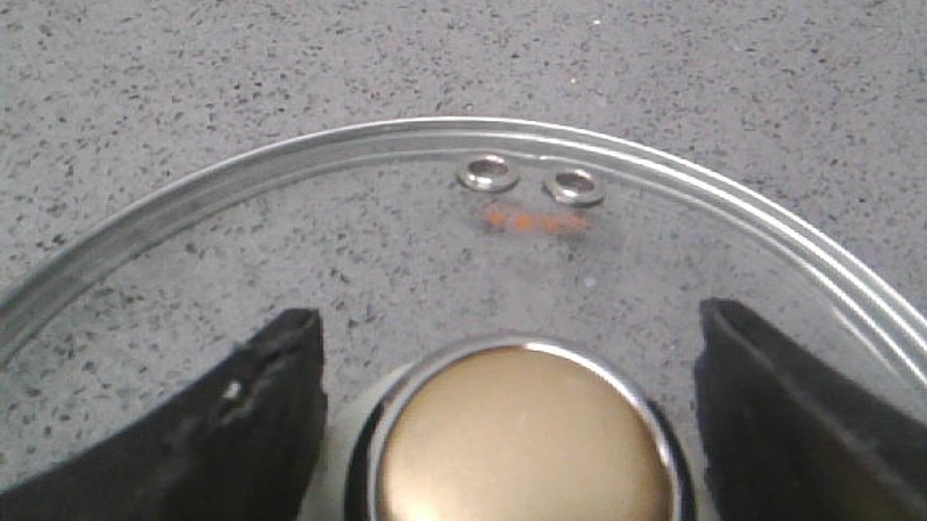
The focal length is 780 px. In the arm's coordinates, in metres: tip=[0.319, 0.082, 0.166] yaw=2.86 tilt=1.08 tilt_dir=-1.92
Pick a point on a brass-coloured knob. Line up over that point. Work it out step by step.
Brass-coloured knob: at (528, 475)
Going straight down, the gripper lands at: (508, 397)
Offset right in the image ≈ 0.002 m
Offset up in the image ≈ -0.012 m
Image right, in the arm's axes = (cos(yaw), sin(yaw)) = (cos(2.86), sin(2.86)) = (-0.961, 0.278)
Image up, in the arm's axes = (-sin(yaw), cos(yaw)) = (-0.278, -0.961)
Move = offset right × image right + offset up × image up = 0.002 × (-0.961, 0.278) + (-0.012) × (-0.278, -0.961) = (0.001, 0.012) m
Target = tip + move = (0.319, 0.082) + (0.001, 0.012) = (0.320, 0.094) m
Length of the move = √(0.001² + 0.012²) = 0.012 m
Lined up before moving (within 0.02 m)? 0.012 < 0.02, so yes
